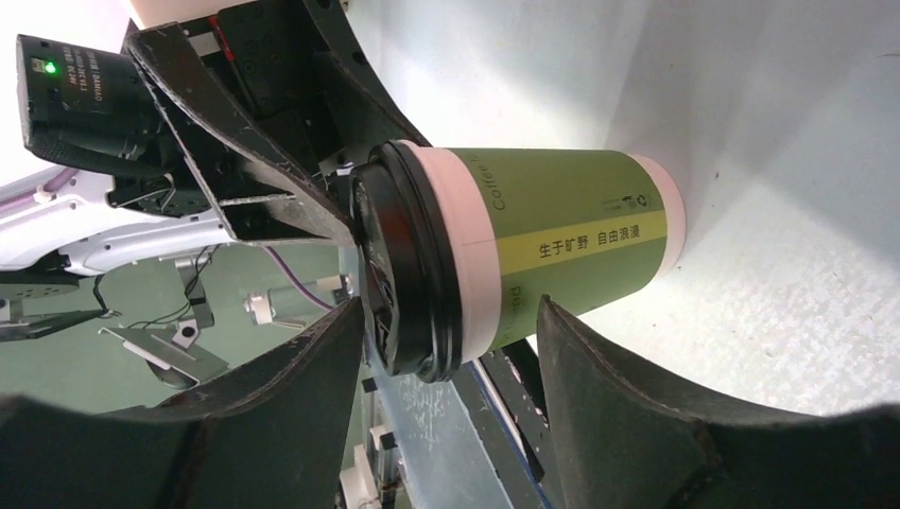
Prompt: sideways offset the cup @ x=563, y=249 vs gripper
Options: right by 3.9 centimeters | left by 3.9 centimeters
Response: right by 3.9 centimeters

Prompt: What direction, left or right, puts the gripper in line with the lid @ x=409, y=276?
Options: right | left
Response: left

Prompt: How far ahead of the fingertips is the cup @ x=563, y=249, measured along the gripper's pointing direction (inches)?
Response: 0.7 inches.

